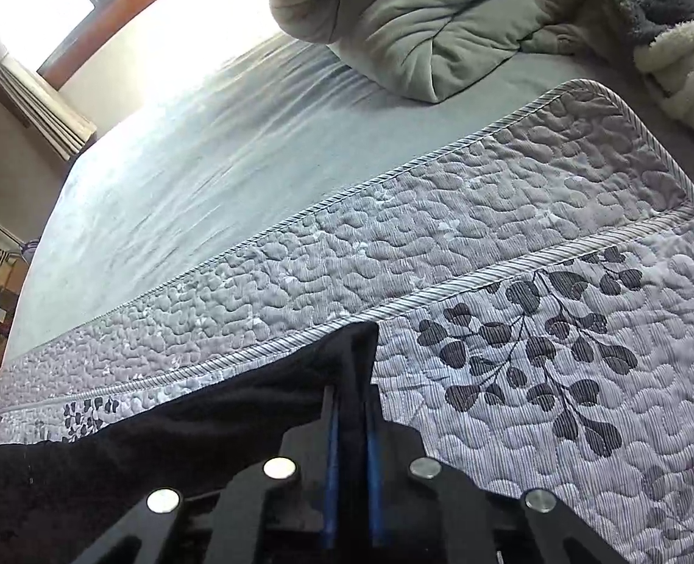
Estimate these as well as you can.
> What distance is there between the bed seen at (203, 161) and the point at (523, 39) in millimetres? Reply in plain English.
About 592 mm, straight-line.
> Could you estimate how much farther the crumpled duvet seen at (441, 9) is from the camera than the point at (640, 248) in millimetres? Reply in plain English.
154 mm more distance.
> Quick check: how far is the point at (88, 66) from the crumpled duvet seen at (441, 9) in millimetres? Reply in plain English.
Best guess: 1820 mm.
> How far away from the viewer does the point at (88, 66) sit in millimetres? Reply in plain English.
1285 mm or so.
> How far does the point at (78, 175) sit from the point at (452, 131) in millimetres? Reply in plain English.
It comes to 1322 mm.
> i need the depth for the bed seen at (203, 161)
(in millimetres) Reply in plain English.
656 mm, roughly.
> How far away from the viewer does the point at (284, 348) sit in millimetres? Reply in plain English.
Around 341 mm.
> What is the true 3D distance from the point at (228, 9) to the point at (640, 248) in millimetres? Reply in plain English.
Best guess: 1711 mm.
